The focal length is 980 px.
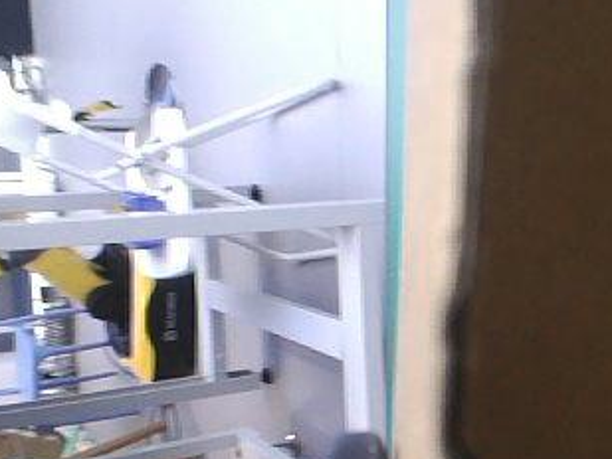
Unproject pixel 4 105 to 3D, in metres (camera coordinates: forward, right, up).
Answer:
(2.696, -0.792, 0.328)

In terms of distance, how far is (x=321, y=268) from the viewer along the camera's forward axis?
2.986 m

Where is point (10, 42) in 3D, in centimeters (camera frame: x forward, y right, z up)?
(602.2, -173.0, 110.6)

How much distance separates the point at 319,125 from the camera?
115.59 inches

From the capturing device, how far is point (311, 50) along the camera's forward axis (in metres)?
2.931

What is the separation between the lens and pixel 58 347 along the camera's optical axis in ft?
17.705

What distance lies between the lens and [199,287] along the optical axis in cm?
377.6

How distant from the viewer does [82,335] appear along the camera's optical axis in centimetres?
549.8

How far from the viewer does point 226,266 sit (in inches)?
145.26

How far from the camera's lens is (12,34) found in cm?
602.6

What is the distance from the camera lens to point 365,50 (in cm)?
266.2
